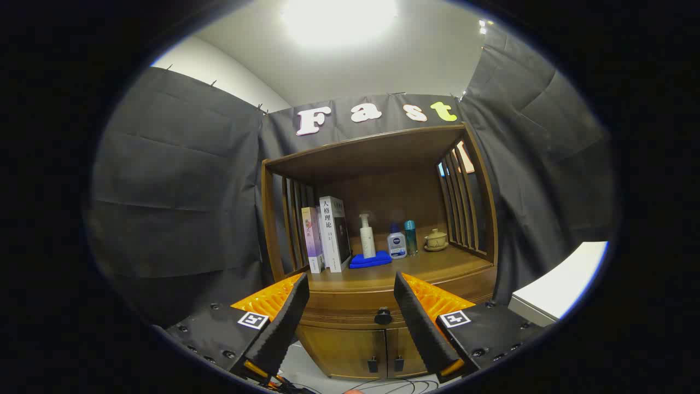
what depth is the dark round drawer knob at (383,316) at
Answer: The camera is separated from the dark round drawer knob at (383,316) by 28.6 centimetres.
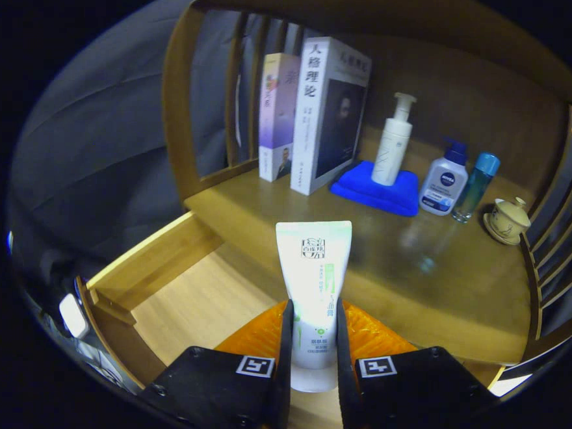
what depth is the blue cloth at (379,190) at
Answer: The camera is separated from the blue cloth at (379,190) by 28.6 centimetres.
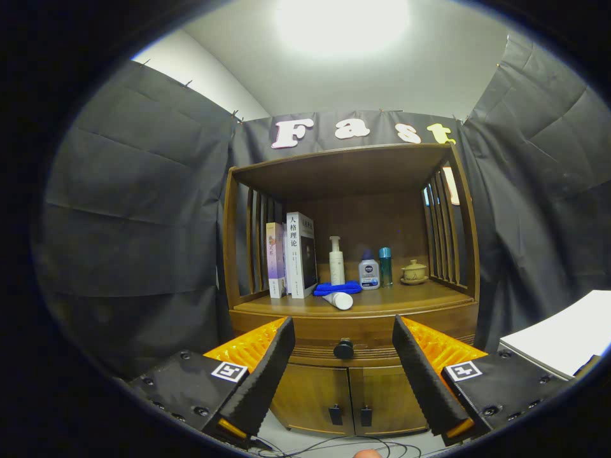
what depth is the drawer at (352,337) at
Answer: The camera is separated from the drawer at (352,337) by 33.9 centimetres.
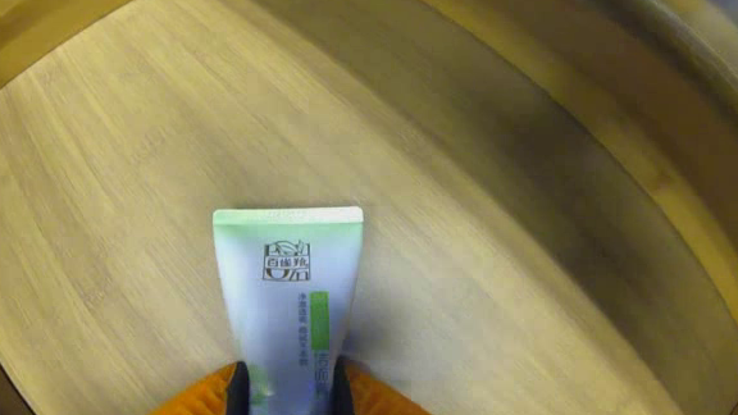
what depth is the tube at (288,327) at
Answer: The camera is separated from the tube at (288,327) by 13.2 centimetres.
